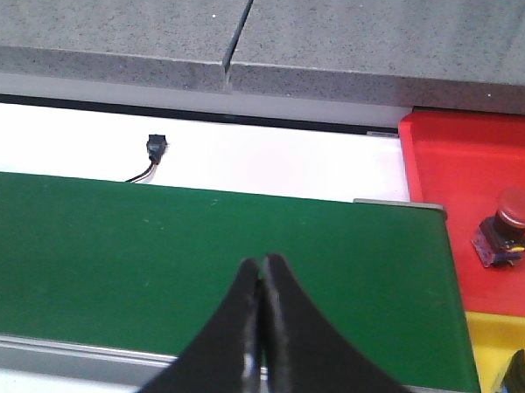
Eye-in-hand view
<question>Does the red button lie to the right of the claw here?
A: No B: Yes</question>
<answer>B</answer>
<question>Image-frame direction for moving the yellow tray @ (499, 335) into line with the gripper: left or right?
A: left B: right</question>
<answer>A</answer>
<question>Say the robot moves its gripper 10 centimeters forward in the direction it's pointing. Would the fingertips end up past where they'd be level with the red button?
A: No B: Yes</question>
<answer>A</answer>
